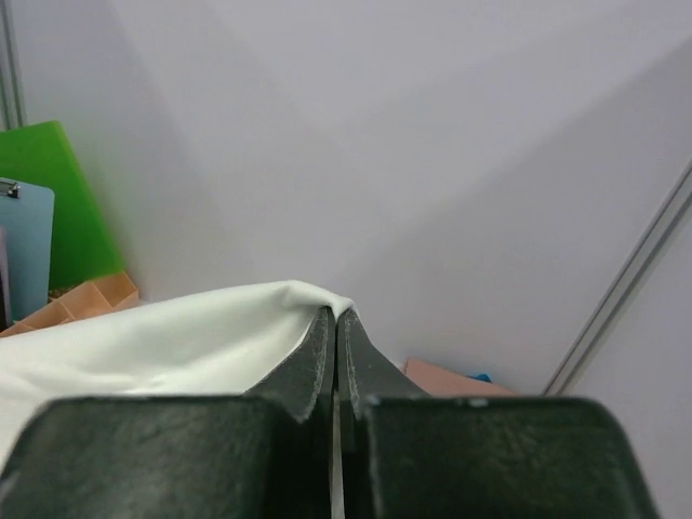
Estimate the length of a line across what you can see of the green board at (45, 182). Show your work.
Physical size ≈ 31.1 cm
Endpoints: (21, 127), (88, 279)
Size in the image = √((88 − 21)² + (279 − 127)²) = 166 px
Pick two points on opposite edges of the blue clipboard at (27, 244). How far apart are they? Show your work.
Physical size ≈ 24.1 cm
Endpoints: (27, 184), (27, 316)
Size in the image = 316 − 184 = 132 px
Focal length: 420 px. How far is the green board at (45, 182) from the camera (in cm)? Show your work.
Distance from the camera = focal length × physical size / size in the image = 420 × 31.1 / 166 = 78.7 cm
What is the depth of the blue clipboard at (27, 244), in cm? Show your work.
Distance from the camera = focal length × physical size / size in the image = 420 × 24.1 / 132 = 76.7 cm
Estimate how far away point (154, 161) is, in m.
0.835
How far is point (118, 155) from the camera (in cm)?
85.3
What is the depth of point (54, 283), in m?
0.882
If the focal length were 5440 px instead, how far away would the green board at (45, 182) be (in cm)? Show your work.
Distance from the camera = focal length × physical size / size in the image = 5440 × 31.1 / 166 = 1019.2 cm
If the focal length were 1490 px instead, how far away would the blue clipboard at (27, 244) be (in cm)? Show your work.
Distance from the camera = focal length × physical size / size in the image = 1490 × 24.1 / 132 = 272.0 cm
